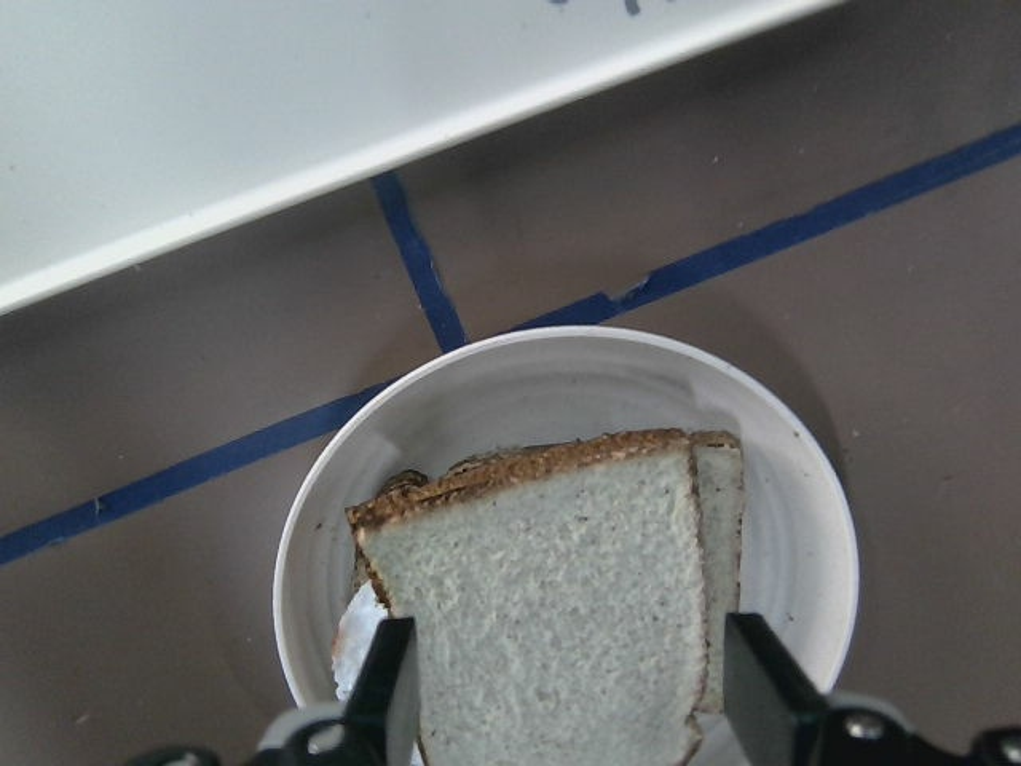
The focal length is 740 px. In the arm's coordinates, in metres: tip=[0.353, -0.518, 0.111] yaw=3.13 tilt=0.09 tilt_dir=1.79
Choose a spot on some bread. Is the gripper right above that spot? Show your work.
Bread: at (547, 573)
Where the gripper would land: (548, 533)
Gap right in the image ≈ -0.001 m
Gap up in the image ≈ -0.013 m
Image right, in the arm's axes = (cos(yaw), sin(yaw)) = (cos(3.13), sin(3.13)) = (-1.000, 0.012)
Image up, in the arm's axes = (-sin(yaw), cos(yaw)) = (-0.012, -1.000)
Move = gap right × image right + gap up × image up = -0.001 × (-1.000, 0.012) + (-0.013) × (-0.012, -1.000) = (0.001, 0.013) m
Target = tip + move = (0.353, -0.518) + (0.001, 0.013) = (0.354, -0.505) m
Length of the move = √(0.001² + 0.013²) = 0.013 m
Lined up (within 0.02 m)? 0.013 < 0.02, so yes
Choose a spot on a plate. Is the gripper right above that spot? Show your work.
Plate: at (533, 386)
Where the gripper would land: (548, 533)
Gap right in the image ≈ -0.003 m
Gap up in the image ≈ 0.042 m
Image right, in the arm's axes = (cos(yaw), sin(yaw)) = (cos(3.13), sin(3.13)) = (-1.000, 0.012)
Image up, in the arm's axes = (-sin(yaw), cos(yaw)) = (-0.012, -1.000)
Move = gap right × image right + gap up × image up = -0.003 × (-1.000, 0.012) + 0.042 × (-0.012, -1.000) = (0.002, -0.042) m
Target = tip + move = (0.353, -0.518) + (0.002, -0.042) = (0.355, -0.560) m
Length of the move = √(0.002² + (-0.042)²) = 0.042 m
Lined up (within 0.02 m)? 0.042 ≥ 0.02, so no
